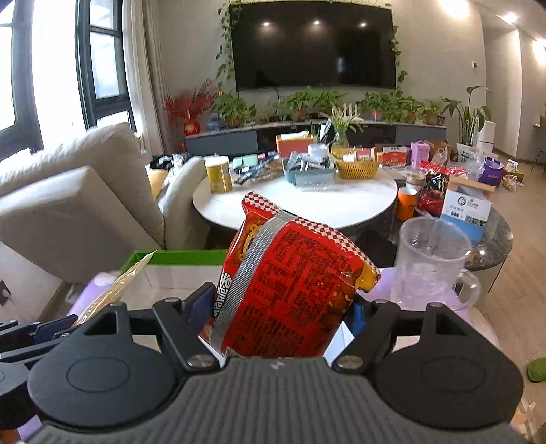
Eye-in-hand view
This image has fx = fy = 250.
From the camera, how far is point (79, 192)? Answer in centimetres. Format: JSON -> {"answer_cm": 36}
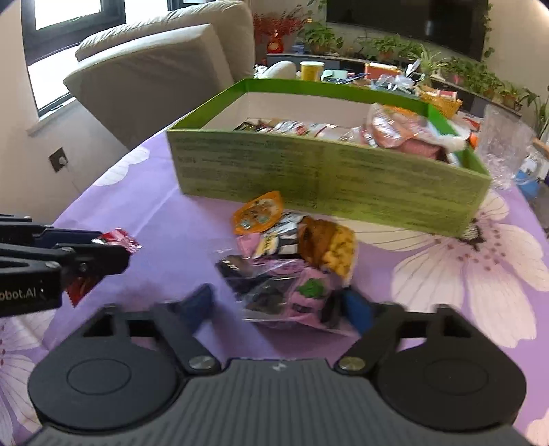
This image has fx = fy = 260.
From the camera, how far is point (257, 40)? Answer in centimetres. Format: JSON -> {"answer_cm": 193}
